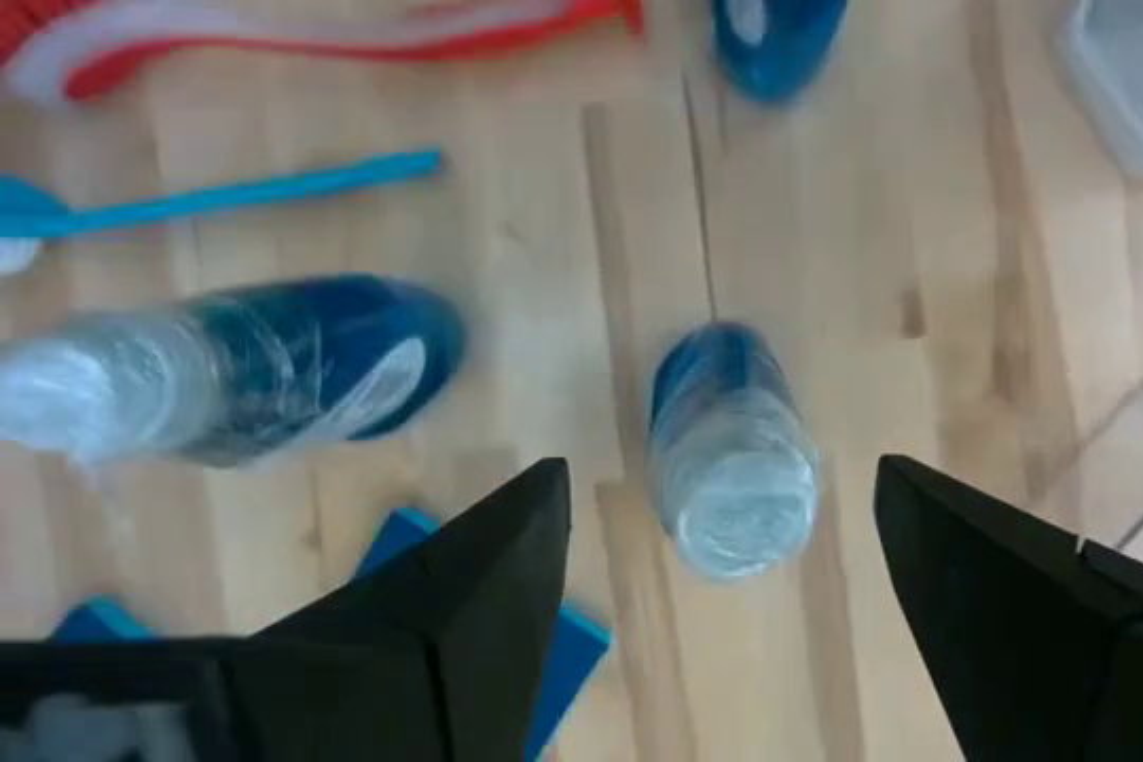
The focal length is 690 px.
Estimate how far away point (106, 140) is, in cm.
28.3
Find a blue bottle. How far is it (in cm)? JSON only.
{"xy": [219, 379], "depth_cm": 15.0}
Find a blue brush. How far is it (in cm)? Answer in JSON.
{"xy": [39, 219], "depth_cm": 26.7}
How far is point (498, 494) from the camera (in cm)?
9.1
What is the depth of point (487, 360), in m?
0.288
